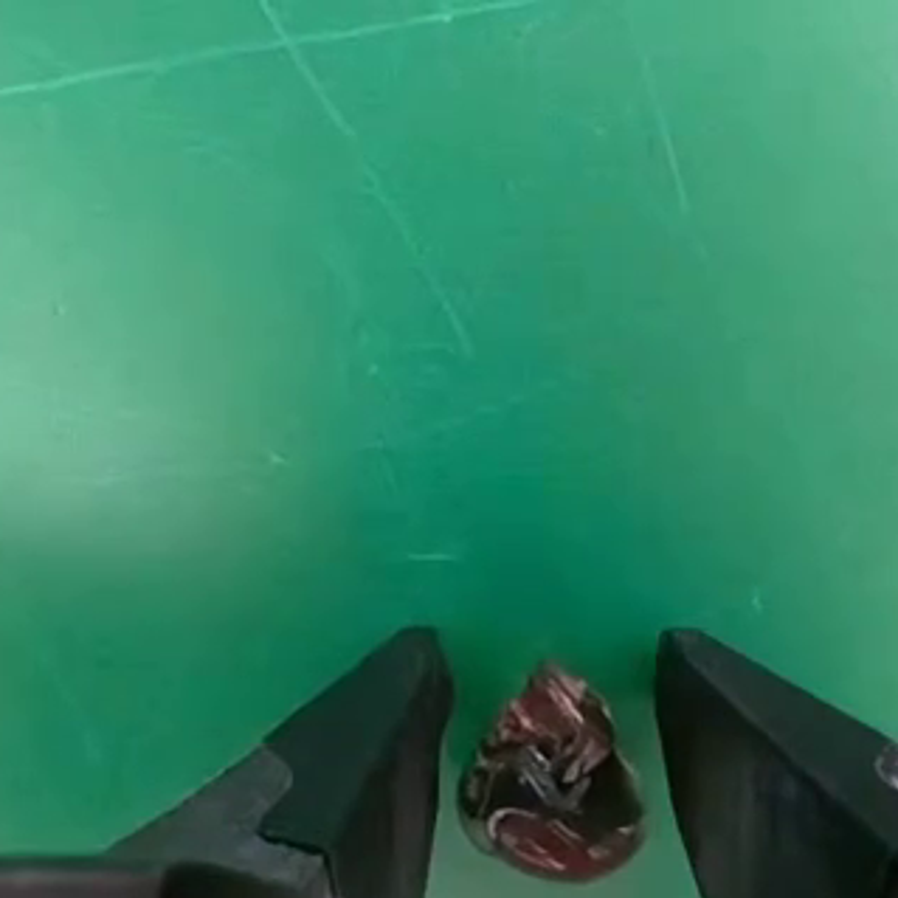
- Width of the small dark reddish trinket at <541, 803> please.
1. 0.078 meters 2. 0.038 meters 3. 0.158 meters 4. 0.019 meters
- 4
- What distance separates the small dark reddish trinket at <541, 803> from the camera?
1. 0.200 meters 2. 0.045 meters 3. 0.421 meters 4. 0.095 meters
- 4
